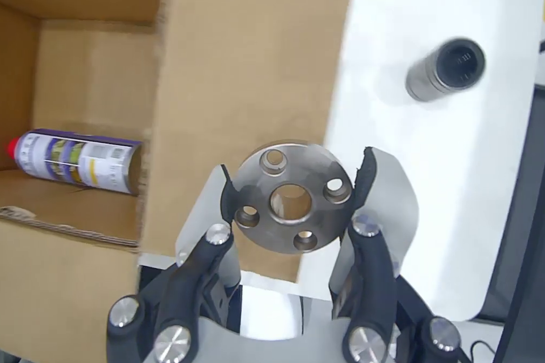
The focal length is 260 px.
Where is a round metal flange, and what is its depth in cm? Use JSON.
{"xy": [277, 191], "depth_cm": 11.4}
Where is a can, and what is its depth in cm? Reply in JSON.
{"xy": [109, 163], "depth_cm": 28.0}
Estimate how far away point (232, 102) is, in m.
0.172
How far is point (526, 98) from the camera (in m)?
0.293
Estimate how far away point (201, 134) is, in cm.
17.5
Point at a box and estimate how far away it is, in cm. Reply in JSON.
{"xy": [118, 23], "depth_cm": 33.0}
